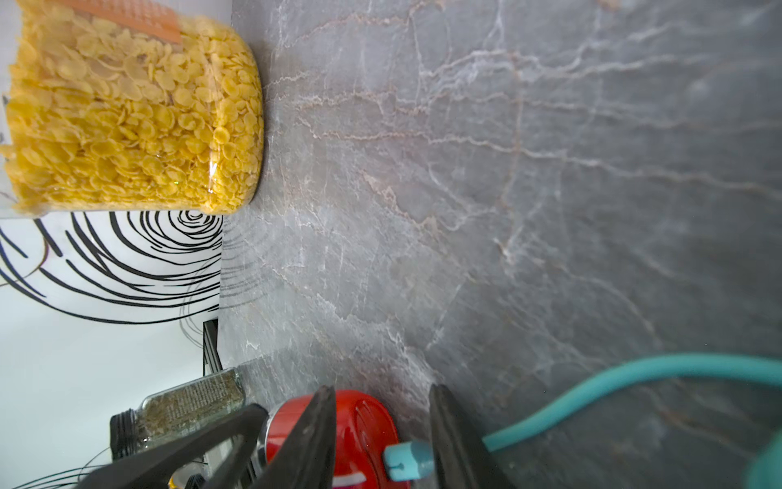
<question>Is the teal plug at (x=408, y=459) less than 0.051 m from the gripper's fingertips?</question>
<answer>Yep.</answer>
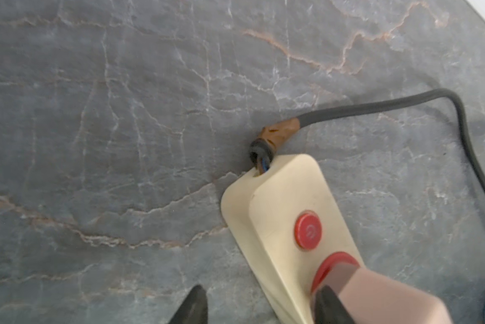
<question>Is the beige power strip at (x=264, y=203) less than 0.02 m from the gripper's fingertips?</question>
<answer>Nope.</answer>
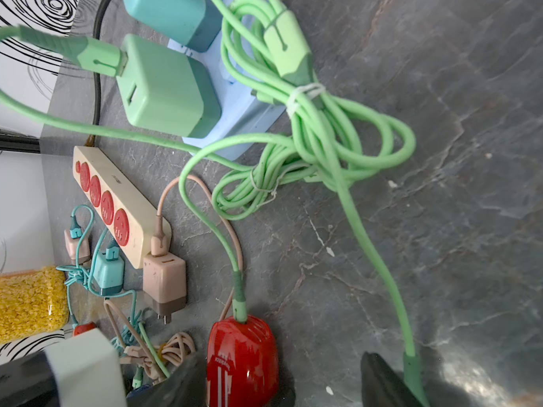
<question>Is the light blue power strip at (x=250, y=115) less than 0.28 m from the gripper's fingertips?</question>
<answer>Yep.</answer>
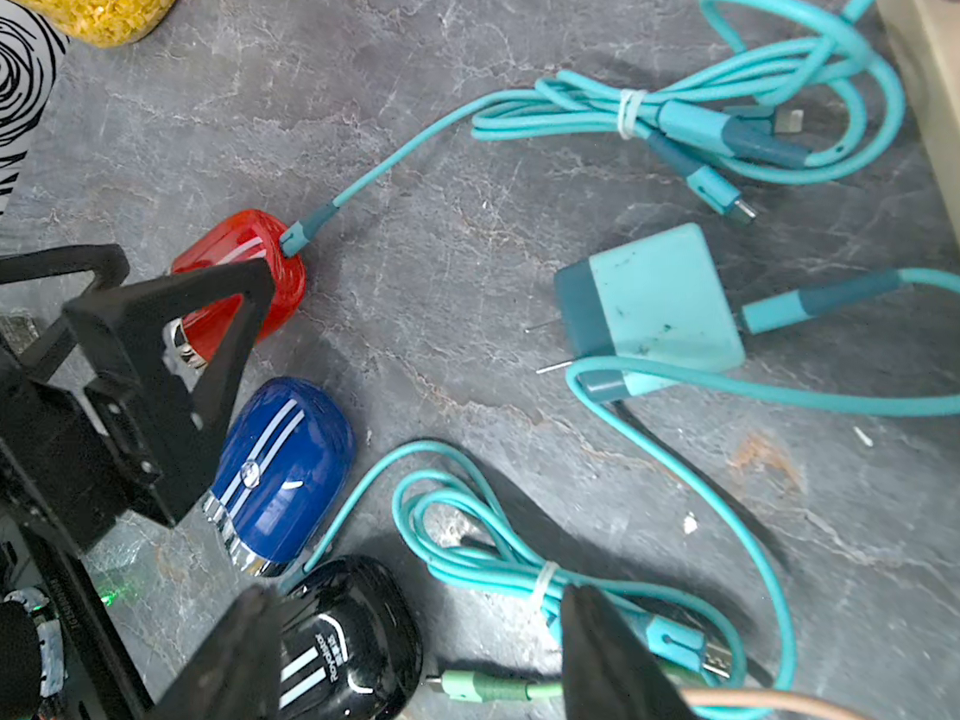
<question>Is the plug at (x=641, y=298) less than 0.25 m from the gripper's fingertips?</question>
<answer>Yep.</answer>
